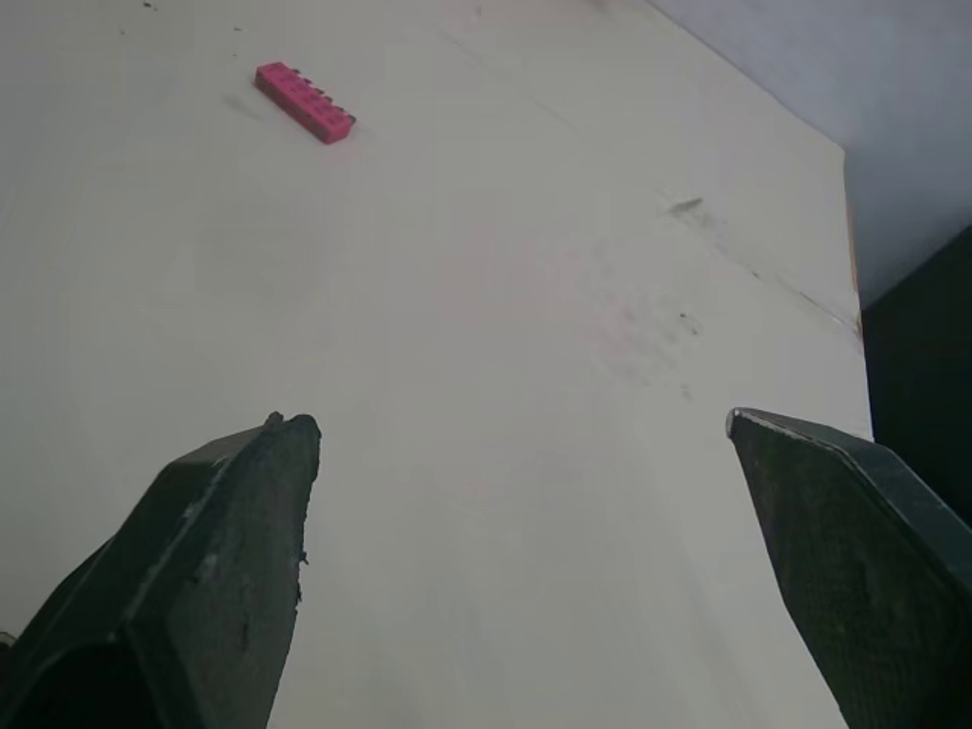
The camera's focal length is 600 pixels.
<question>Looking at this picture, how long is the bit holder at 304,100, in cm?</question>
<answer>4.9cm.</answer>
